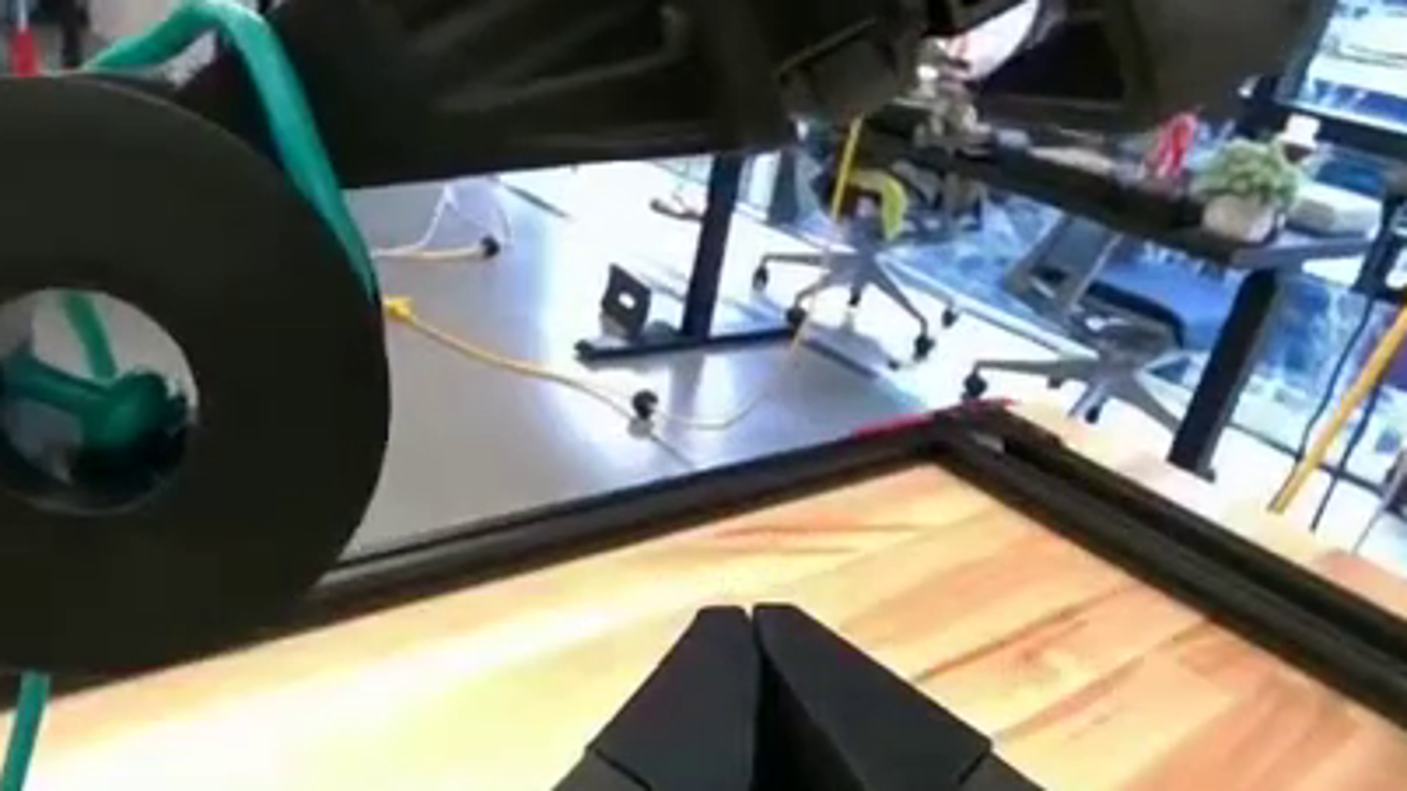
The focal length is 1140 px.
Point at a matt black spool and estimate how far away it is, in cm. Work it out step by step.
Position in the image: (1, 190)
Edges: (54, 82), (54, 670)
Size in pixels = 670 - 82 = 588 px
Real size ≈ 6.3 cm
Distance from the camera = focal length * real size / size in pixels = 1140 * 6.3 / 588 = 12.2 cm
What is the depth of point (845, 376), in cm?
331.0
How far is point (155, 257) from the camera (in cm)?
11.8
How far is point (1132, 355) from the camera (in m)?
2.922
